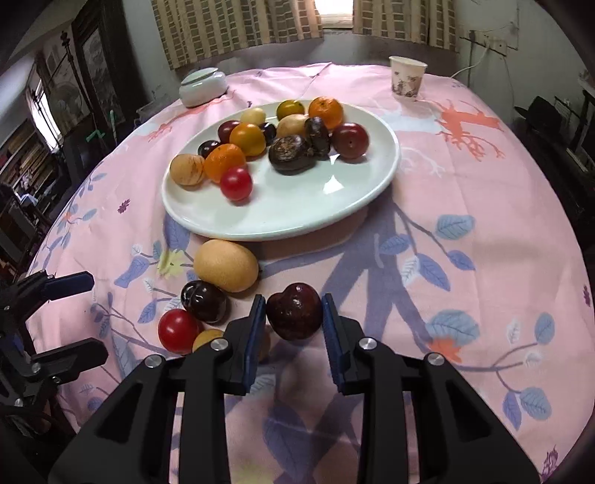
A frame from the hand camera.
Judging by eye, point (398, 116) is 0.291 m from the camera.
Relative to the camera, point (149, 327) sits at a depth of 0.150 m.
The estimated depth of point (103, 290) from the camera is 0.180 m.
Point (352, 189) appears at a camera distance of 0.200 m.
The camera sees point (338, 223) at a depth of 0.187 m.
The distance from the camera to point (219, 239) is 0.157 m.
From the lens, point (361, 60) is about 0.801 m away.
A string stretched from point (398, 116) to point (103, 290) would measure 0.460 m.
